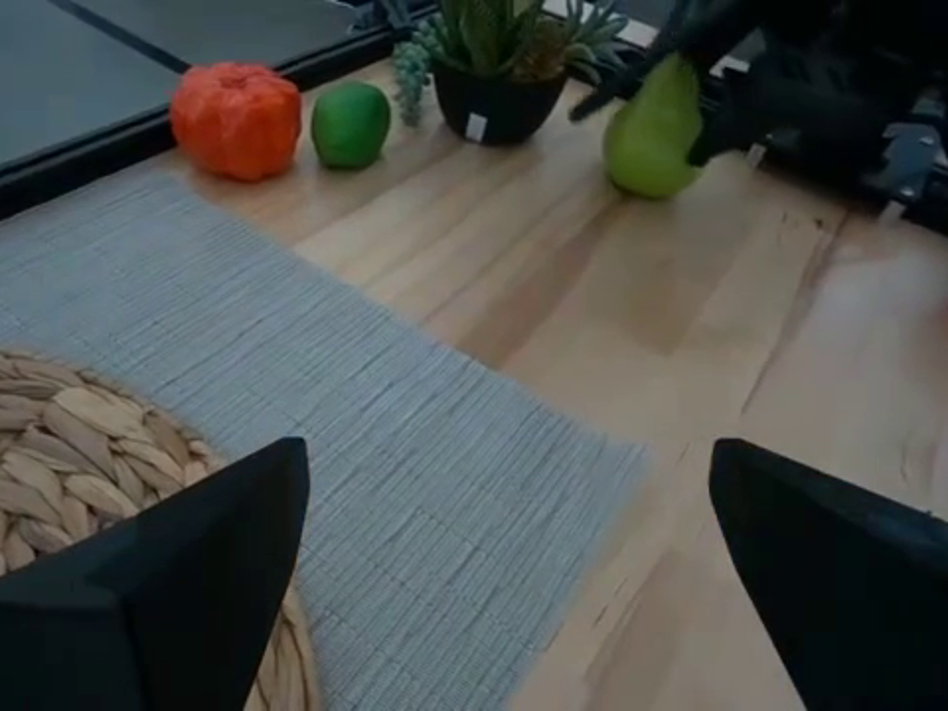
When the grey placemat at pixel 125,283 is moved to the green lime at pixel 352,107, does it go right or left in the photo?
right
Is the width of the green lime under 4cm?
no
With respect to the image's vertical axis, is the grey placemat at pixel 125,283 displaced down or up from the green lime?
down
